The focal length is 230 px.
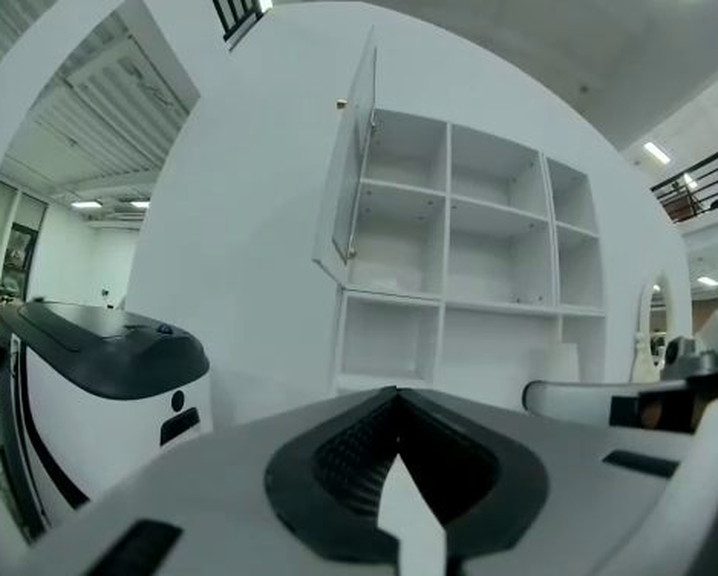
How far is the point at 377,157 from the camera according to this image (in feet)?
3.017

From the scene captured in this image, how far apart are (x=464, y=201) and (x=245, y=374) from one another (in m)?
1.027

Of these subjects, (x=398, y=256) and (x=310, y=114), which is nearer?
(x=398, y=256)

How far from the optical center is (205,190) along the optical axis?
3.161ft

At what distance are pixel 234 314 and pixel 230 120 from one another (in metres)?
1.007

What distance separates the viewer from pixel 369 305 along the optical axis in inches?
33.80

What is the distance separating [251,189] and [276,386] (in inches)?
32.84

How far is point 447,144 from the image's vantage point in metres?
0.670

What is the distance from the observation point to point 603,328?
59.9cm

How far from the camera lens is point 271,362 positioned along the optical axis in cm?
88.2

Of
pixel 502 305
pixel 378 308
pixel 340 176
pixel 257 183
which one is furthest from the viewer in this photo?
pixel 257 183

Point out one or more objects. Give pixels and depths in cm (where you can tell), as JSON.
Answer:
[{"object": "glass door", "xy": [354, 170]}, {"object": "shelf", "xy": [456, 245], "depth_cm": 87.5}]

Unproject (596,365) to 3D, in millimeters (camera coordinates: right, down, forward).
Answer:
(913, 331, 611)

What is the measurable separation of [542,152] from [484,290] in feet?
2.083

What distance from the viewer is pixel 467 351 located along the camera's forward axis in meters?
0.841

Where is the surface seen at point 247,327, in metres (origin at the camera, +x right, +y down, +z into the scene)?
(-0.447, 0.158, 0.899)

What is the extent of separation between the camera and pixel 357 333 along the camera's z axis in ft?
2.779

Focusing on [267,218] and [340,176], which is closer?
[340,176]
